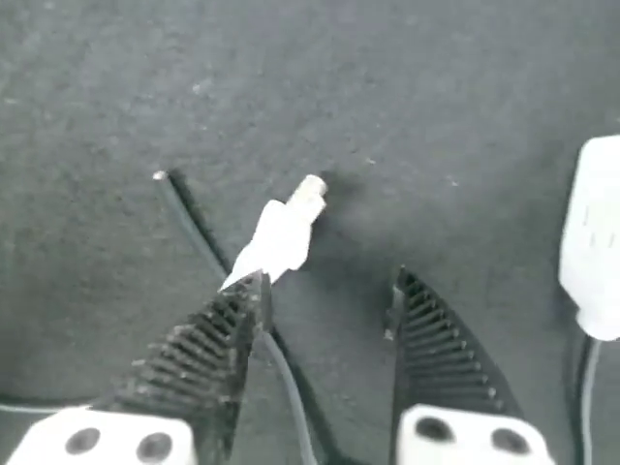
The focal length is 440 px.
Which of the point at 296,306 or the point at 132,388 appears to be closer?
the point at 132,388

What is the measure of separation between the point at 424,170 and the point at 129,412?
0.312ft

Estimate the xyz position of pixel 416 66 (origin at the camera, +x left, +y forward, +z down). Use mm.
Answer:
(-29, 116, -42)

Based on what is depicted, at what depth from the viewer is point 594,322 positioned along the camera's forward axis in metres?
0.12

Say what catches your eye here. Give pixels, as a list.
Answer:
- black cord (185,219)

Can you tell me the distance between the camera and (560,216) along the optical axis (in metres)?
0.13

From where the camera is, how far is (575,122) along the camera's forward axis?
0.12m

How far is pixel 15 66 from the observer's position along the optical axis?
11.9cm

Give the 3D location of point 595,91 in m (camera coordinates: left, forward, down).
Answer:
(-0.077, 0.117, -0.036)

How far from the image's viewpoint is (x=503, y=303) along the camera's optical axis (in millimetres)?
143

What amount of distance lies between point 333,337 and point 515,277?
0.202 feet

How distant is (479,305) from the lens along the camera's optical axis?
0.14 metres

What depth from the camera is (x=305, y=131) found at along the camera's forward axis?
0.12 m

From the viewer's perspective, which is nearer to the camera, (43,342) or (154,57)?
(154,57)

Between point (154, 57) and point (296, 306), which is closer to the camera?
point (154, 57)

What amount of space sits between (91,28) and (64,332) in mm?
100

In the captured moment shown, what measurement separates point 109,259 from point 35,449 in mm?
78

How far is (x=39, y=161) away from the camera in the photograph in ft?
0.42
